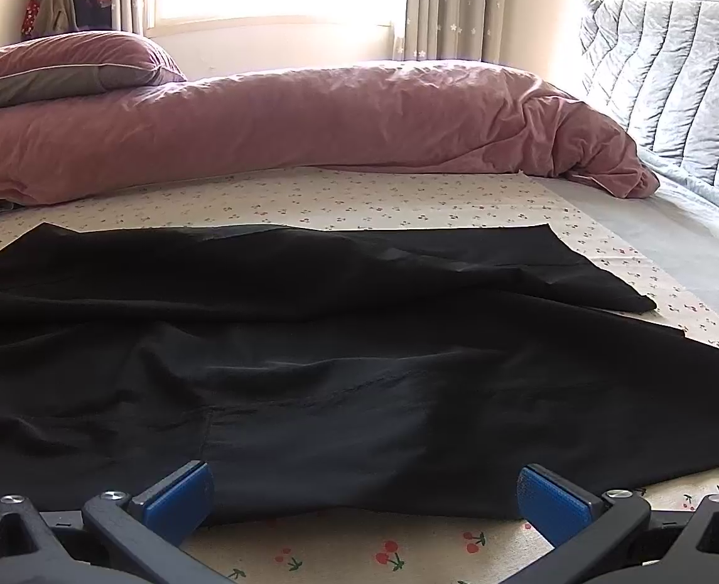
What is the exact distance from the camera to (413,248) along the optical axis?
50.4 centimetres

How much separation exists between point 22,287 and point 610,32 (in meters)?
1.83

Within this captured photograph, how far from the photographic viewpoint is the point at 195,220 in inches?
22.79

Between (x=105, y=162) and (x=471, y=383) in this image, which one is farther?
(x=105, y=162)

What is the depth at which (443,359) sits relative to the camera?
1.004 feet

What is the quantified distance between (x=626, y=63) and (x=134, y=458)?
168.1 centimetres

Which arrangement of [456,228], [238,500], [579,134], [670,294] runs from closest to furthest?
[238,500]
[670,294]
[456,228]
[579,134]

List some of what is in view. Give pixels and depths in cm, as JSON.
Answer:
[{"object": "pink pillow", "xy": [33, 69], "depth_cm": 63.7}, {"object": "pink duvet", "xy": [273, 125], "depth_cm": 72.6}, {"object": "pants", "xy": [303, 365], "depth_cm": 30.1}]

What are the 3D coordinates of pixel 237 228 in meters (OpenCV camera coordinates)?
(-0.110, -0.058, 0.411)

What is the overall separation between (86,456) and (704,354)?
439 mm

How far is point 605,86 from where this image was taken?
1344 mm

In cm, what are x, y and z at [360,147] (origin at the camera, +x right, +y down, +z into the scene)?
(0.1, -25.0, 78.4)

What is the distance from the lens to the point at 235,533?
0.20 m

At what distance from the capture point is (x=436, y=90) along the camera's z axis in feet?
2.68

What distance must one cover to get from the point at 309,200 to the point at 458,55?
2.17 meters

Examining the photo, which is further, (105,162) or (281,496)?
(105,162)

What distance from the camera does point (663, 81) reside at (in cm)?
108.0

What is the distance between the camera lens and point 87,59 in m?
0.66
